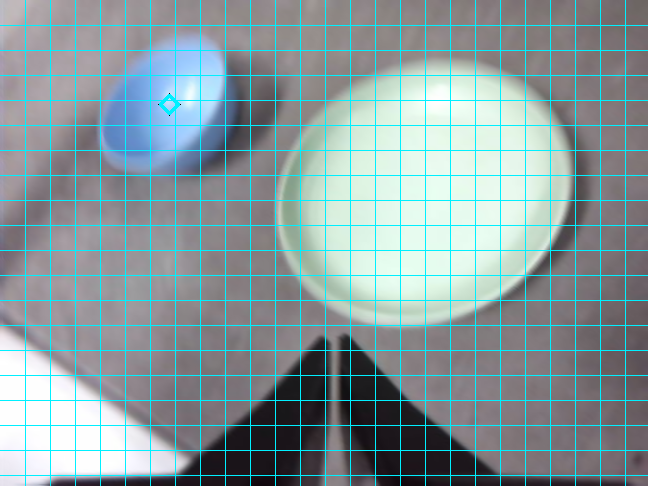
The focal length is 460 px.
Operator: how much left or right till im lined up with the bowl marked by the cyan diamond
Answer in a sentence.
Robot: With respect to the gripper tips, the lateral displacement of the bowl marked by the cyan diamond is 165 mm to the left.
